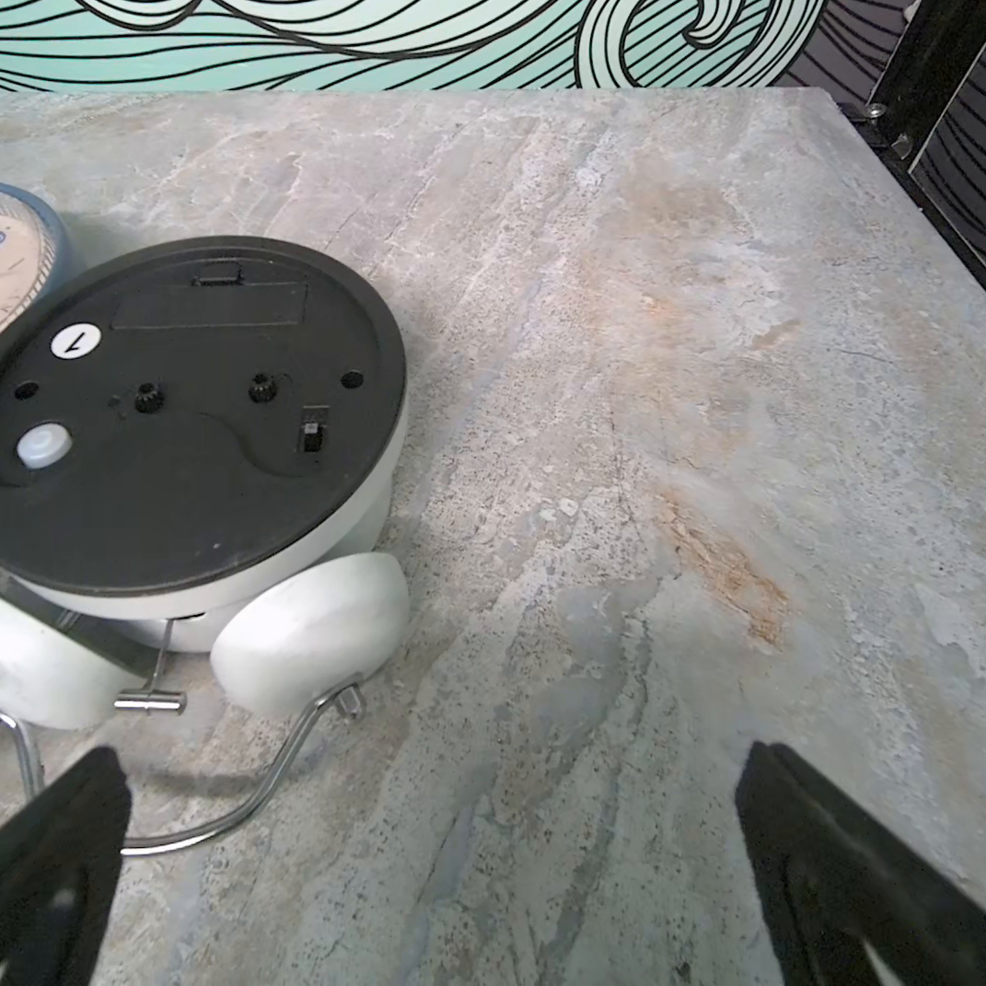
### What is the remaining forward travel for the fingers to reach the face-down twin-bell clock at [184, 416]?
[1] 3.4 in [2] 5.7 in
[1]

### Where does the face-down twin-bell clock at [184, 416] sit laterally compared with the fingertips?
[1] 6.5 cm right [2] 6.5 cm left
[2]

